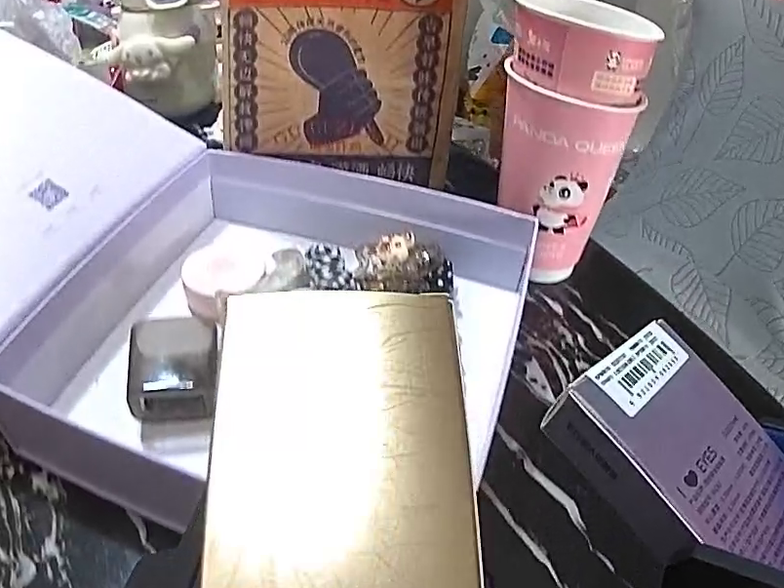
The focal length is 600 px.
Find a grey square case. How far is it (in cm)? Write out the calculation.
Position in the image: (168, 368)
Endpoints: (171, 319), (171, 422)
Apparent size = 422 − 319 = 103 px
Actual size ≈ 5.0 cm
Depth = focal length × actual size / apparent size = 600 × 5.0 / 103 = 29.1 cm
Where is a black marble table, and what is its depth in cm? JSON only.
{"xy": [46, 548], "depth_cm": 24.1}
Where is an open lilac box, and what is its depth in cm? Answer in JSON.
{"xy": [494, 275], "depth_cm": 36.0}
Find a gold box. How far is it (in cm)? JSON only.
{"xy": [343, 568], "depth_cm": 8.6}
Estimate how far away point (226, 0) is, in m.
0.307
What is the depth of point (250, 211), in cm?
39.7
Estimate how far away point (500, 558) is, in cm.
9.4
